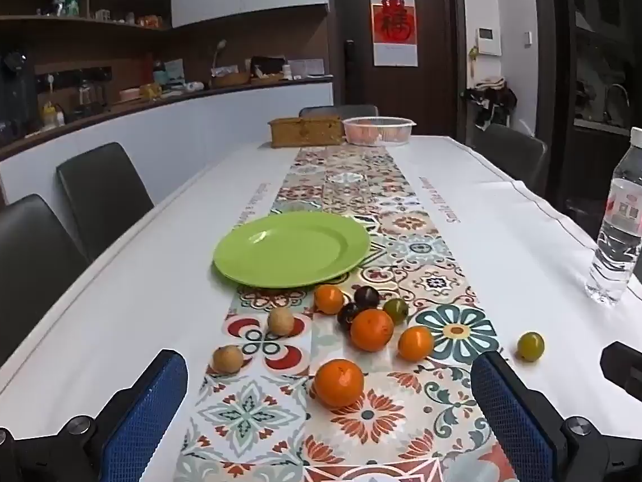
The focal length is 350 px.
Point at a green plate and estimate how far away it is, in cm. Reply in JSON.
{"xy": [287, 249], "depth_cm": 50.5}
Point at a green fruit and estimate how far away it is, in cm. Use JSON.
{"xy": [396, 308], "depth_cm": 34.6}
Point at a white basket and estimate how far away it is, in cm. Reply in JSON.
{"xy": [362, 130], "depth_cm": 115.9}
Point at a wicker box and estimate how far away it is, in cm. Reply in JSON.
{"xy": [290, 130], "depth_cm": 118.6}
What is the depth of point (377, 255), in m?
0.486
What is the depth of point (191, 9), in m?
1.680
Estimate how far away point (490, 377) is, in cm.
9.5
